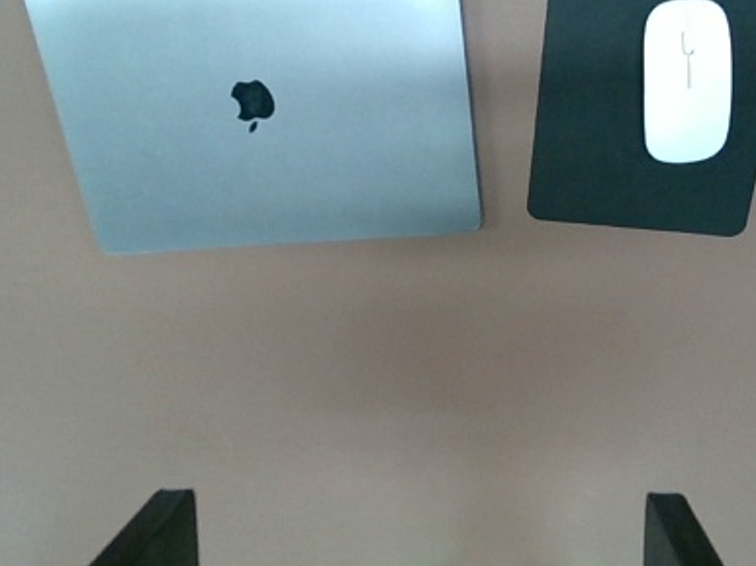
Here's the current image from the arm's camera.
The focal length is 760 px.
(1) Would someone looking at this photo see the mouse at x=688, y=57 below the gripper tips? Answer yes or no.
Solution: No.
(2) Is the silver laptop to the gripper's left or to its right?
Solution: Left.
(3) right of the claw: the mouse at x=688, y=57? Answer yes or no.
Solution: Yes.
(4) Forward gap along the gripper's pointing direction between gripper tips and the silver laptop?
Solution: 15.2 in.
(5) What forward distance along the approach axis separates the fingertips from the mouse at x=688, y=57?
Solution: 13.6 in.
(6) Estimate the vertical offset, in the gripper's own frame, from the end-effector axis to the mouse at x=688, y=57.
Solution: 5.6 in up.
